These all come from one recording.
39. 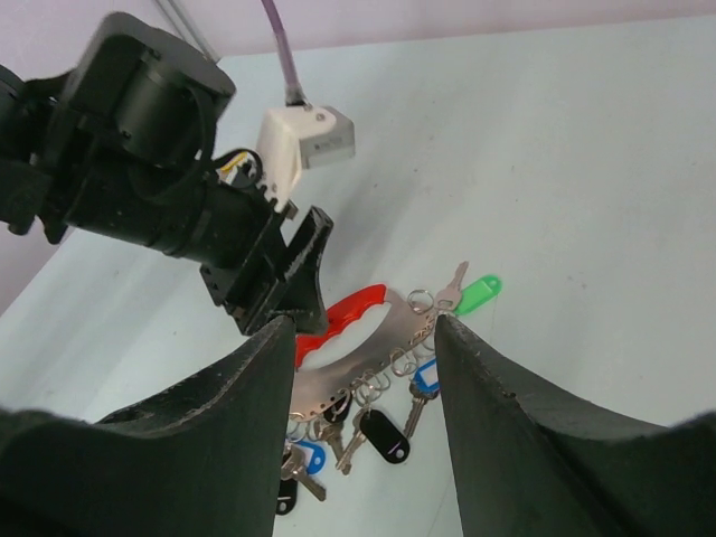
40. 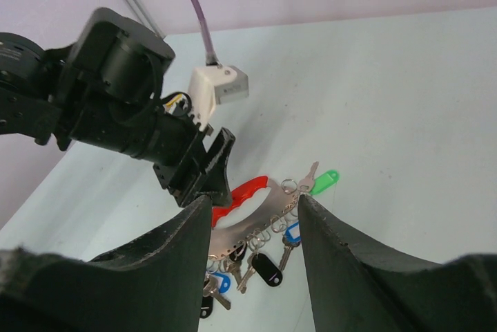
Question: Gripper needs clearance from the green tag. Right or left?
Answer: left

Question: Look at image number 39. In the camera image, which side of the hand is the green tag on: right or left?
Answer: right

